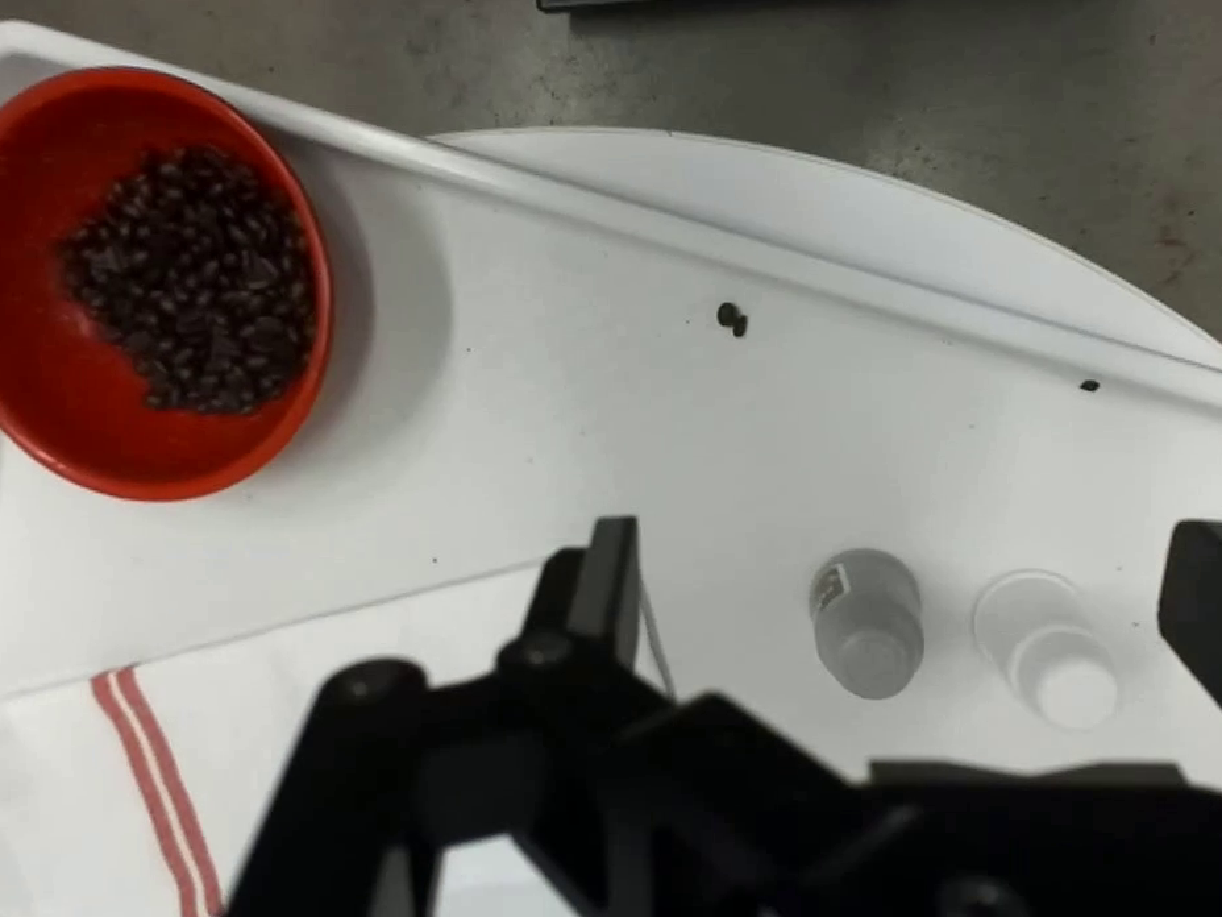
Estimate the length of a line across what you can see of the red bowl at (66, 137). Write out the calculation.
Physical size ≈ 16.4 cm
Opposite edges: (133, 69), (133, 498)
Size in pixels = 498 - 69 = 429 px
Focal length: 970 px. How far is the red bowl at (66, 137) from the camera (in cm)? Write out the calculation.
Depth = focal length · physical size / size in pixels = 970 · 16.4 / 429 = 37.1 cm
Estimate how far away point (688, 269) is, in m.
0.395
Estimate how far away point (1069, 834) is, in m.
0.091
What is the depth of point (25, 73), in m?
0.407
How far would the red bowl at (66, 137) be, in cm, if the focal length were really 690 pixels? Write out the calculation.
Depth = focal length · physical size / size in pixels = 690 · 16.4 / 429 = 26.4 cm
